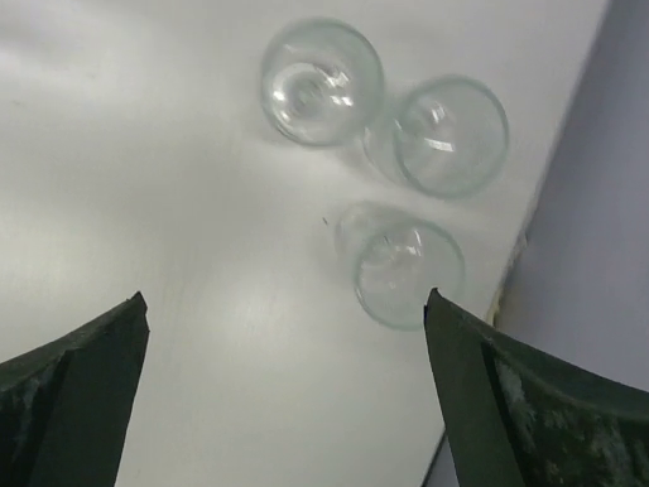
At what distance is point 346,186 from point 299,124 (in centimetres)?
6.1

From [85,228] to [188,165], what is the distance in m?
0.094

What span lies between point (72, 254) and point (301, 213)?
0.182m

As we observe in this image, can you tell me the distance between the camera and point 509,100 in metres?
0.398

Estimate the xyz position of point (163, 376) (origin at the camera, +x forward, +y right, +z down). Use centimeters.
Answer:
(40.9, -13.5, 11.1)

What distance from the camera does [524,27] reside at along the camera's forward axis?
1.272 feet

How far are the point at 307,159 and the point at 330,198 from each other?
0.036 m

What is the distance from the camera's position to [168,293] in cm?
39.5

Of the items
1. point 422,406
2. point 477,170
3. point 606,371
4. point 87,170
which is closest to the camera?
point 477,170

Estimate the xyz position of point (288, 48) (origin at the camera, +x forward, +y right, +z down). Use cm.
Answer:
(36.7, -2.7, -14.5)

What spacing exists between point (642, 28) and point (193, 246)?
1.271 feet

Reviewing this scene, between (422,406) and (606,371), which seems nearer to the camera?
(606,371)

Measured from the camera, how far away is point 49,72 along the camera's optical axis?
0.350 m

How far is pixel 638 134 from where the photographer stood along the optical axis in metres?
0.367

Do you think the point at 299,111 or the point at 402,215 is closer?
the point at 299,111

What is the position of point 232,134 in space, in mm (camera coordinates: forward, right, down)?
(376, -70, -83)

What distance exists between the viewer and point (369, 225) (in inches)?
15.91

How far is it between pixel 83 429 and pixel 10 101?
0.337 metres

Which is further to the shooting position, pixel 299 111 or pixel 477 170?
pixel 299 111

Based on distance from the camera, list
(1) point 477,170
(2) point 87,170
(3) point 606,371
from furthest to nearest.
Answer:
(2) point 87,170, (3) point 606,371, (1) point 477,170

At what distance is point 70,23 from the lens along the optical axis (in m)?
0.345

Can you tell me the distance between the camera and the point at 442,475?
49.4 cm

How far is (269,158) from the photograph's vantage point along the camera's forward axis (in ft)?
1.256
